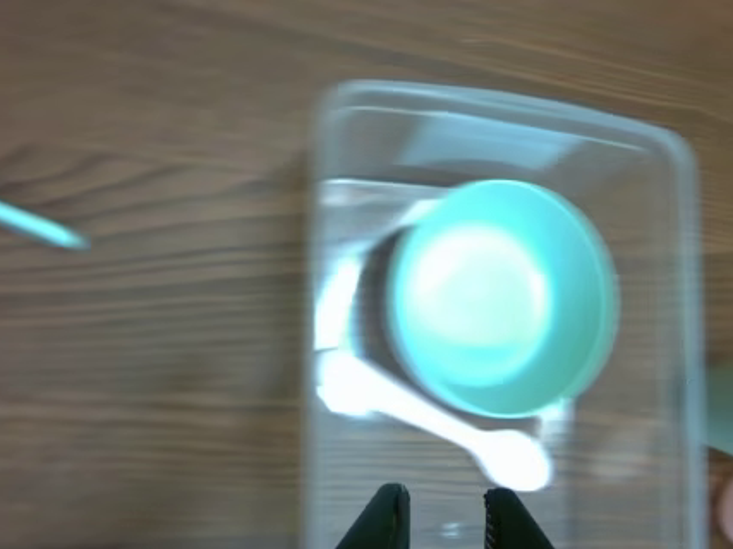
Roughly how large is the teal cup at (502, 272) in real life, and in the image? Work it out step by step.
Actual size ≈ 11.9 cm
Edges: (502, 180), (502, 417)
Size in the image = 417 - 180 = 237 px
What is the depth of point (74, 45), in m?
0.28
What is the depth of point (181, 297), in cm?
28.7
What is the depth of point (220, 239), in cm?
29.5
